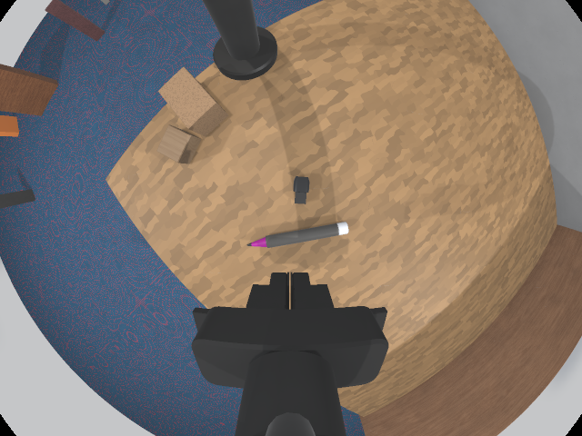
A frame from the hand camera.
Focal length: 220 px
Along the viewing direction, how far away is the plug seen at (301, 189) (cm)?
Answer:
~27.2 cm
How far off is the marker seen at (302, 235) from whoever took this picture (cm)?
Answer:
~28.4 cm
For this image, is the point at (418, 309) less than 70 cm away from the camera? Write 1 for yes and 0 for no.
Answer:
1
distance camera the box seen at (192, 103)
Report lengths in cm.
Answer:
~20.5 cm
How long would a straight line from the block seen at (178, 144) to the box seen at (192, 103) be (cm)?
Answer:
~5.6 cm
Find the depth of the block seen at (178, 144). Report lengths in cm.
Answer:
~23.4 cm
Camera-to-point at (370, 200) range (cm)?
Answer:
~29.5 cm
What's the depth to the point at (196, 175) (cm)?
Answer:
~28.0 cm
